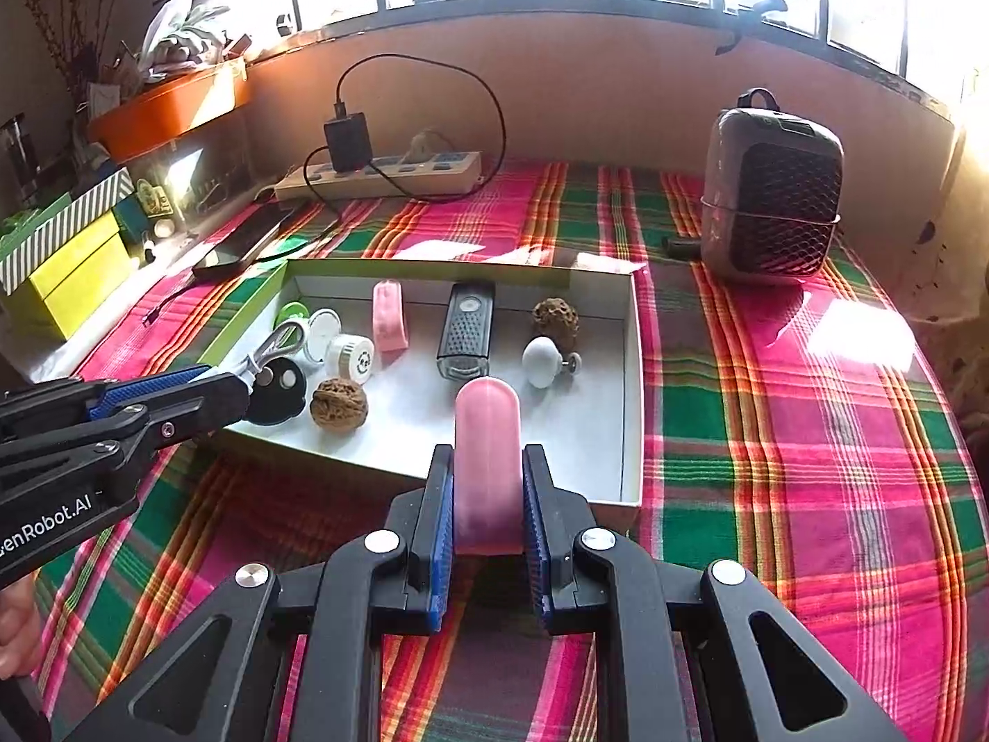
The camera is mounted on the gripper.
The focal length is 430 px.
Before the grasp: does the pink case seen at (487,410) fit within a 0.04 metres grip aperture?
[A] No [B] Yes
[B] Yes
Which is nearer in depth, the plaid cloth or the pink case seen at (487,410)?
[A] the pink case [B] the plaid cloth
[A] the pink case
